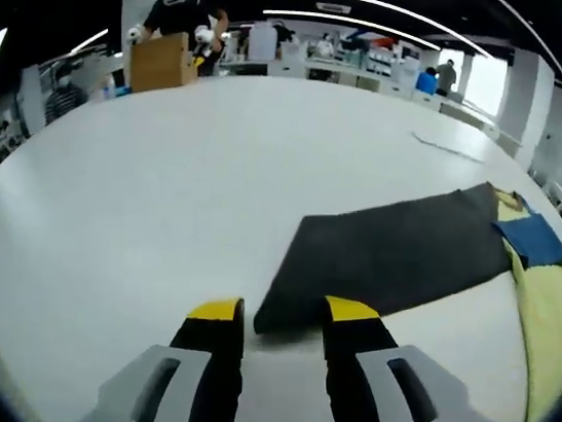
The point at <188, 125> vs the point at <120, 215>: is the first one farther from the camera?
Yes
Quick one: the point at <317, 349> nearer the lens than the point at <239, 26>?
Yes
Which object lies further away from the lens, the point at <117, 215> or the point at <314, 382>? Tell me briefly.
The point at <117, 215> is the farther one.
